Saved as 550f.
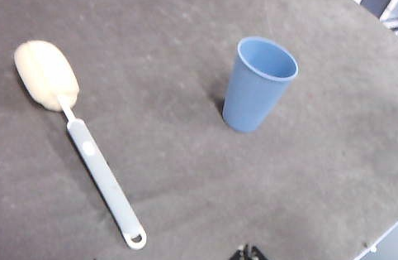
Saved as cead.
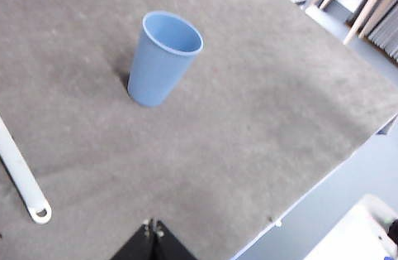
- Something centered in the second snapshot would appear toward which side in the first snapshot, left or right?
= right
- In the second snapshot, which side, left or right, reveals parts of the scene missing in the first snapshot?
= right
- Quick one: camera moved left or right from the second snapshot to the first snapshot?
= left
